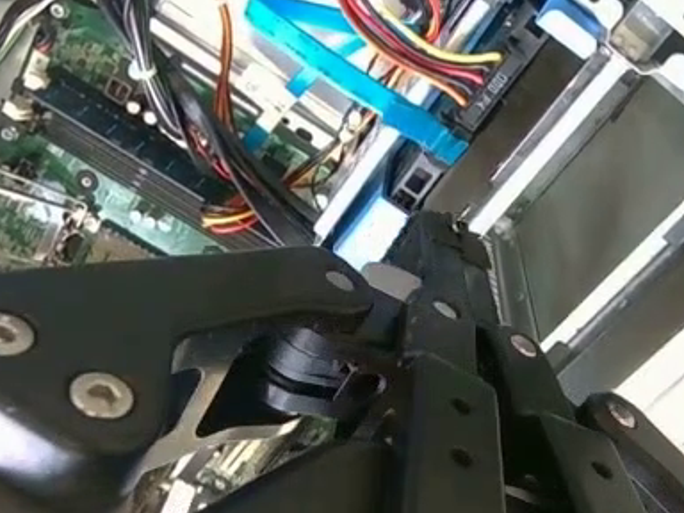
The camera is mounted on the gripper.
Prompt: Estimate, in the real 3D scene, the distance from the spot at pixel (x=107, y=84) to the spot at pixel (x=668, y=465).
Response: 31.5cm.

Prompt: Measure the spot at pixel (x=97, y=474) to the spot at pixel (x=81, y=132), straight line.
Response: 30.7cm.

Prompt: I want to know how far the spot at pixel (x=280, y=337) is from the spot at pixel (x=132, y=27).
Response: 20.6cm.

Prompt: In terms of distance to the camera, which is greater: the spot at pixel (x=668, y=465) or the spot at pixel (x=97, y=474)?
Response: The spot at pixel (x=668, y=465).

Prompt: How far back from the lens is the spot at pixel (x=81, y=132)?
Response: 34.7cm.

